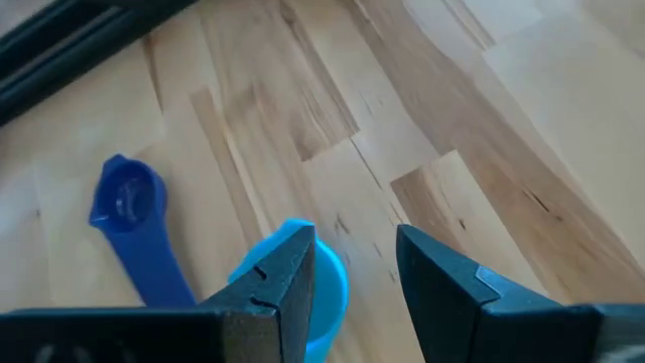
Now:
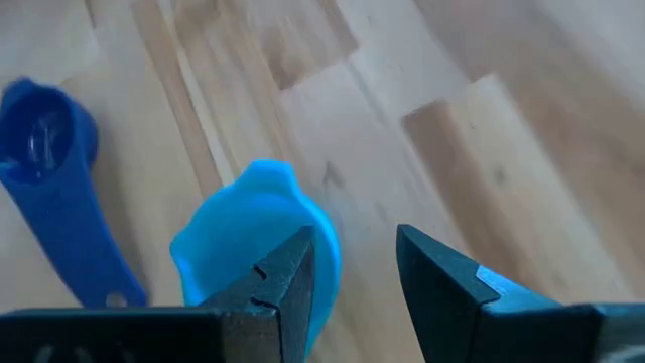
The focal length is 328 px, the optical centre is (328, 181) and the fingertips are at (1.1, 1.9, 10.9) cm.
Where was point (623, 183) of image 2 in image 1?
[549, 228]
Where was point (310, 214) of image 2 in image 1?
[327, 256]
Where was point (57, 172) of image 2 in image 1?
[142, 224]
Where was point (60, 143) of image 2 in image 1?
[142, 202]
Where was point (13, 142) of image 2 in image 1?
[107, 201]
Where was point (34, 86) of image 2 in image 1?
[124, 159]
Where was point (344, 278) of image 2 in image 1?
[352, 303]
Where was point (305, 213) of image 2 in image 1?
[323, 255]
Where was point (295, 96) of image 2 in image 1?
[314, 166]
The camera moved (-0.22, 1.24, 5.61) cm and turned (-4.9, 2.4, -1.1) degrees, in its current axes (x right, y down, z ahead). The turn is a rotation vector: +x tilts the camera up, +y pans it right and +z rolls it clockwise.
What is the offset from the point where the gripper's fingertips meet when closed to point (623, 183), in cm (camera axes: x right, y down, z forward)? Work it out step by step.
In image 1: (549, 228)
Lens distortion: small
Corrected for the turn = (549, 228) rotated by (4.9, -2.4, 1.1) degrees = (527, 203)
Parallax in x = 527 - 623 = -96 px
Pixels from centre = 527 - 328 = 199 px
Depth = (focal length * move right - pixels from centre * move ahead) / parallax = (328 * (-0.22) - 199 * 5.61) / (-96) = (-72.16 - 1116.39) / (-96) = -1188.55 / (-96) = 12.4 cm
Right of the camera = (x - centre x) * depth / focal length = (623 - 328) * 12.4 / 328 = 11.2 cm
Down from the camera = (y - centre y) * depth / focal length = (183 - 181) * 12.4 / 328 = 0.1 cm
Offset = (right, down, depth) - fingertips = (11.2, 0.1, 12.4) - (1.1, 1.9, 10.9) = (10.1, -1.8, 1.5) cm
Between the fingers? no
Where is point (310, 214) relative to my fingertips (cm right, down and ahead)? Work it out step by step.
In image 1: (327, 256)
Lens distortion: small, but the parallax is too slight for a reliable depth
Estimated depth: about 11.8 cm
Right of the camera = (x - centre x) * depth / focal length = (310 - 328) * 11.8 / 328 = -0.6 cm
Down from the camera = (y - centre y) * depth / focal length = (214 - 181) * 11.8 / 328 = 1.2 cm
Offset = (right, down, depth) - fingertips = (-0.6, 1.2, 11.8) - (1.1, 1.9, 10.9) = (-1.7, -0.7, 0.9) cm
Between the fingers? maybe
